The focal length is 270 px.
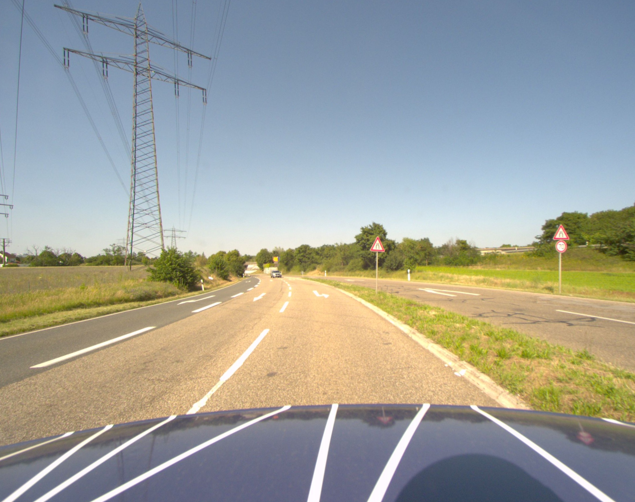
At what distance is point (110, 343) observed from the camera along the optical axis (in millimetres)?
6971

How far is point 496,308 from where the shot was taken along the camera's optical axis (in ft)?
30.1

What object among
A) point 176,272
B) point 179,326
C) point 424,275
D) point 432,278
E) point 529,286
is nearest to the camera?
point 179,326

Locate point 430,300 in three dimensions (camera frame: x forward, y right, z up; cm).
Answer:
(1228, 538, -232)

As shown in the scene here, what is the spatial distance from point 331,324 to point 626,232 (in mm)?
54555

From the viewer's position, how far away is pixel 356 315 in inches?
362

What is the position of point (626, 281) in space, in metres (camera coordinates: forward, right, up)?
(19.44, 24.32, -2.37)

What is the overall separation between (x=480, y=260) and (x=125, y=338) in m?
65.5

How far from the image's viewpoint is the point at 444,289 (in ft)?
55.7

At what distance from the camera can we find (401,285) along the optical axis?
72.8ft

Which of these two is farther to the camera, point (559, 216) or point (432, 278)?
point (559, 216)

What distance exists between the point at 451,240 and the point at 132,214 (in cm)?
6699

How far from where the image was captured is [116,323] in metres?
9.78

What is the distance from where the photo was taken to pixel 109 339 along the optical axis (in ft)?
24.0

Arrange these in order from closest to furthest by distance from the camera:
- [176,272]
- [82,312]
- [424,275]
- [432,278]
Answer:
[82,312]
[176,272]
[432,278]
[424,275]

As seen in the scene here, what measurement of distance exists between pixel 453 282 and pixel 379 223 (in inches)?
947

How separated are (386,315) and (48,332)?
10.3 metres

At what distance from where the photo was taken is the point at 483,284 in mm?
19848

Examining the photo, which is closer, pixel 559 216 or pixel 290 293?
pixel 290 293

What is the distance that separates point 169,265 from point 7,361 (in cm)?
2021

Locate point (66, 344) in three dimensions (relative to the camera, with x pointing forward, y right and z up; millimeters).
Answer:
(7014, -6190, -2331)

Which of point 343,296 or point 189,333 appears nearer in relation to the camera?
point 189,333

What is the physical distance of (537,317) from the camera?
7.50 m
